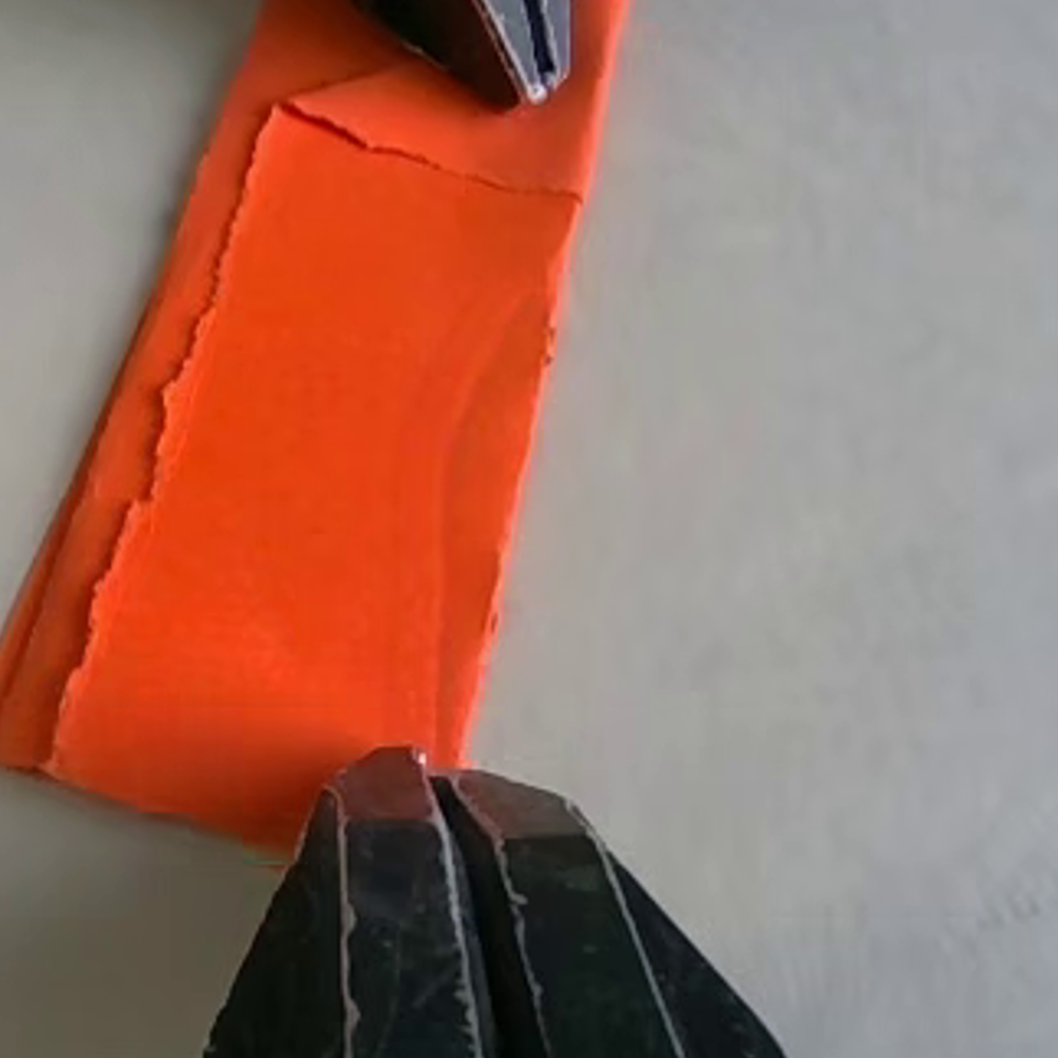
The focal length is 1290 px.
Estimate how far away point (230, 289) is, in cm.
12.8
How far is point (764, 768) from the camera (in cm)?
11.1
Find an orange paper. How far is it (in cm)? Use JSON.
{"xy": [263, 587], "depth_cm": 11.5}
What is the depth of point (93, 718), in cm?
11.1
